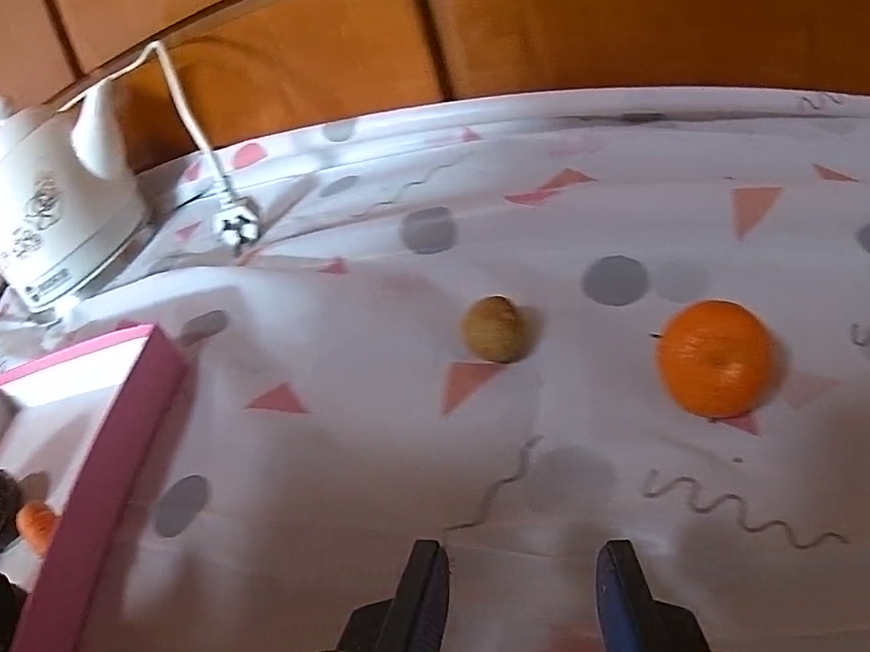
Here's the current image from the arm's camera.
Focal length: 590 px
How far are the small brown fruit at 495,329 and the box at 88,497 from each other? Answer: 18.3 cm
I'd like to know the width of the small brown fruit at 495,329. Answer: 2.9 cm or so.
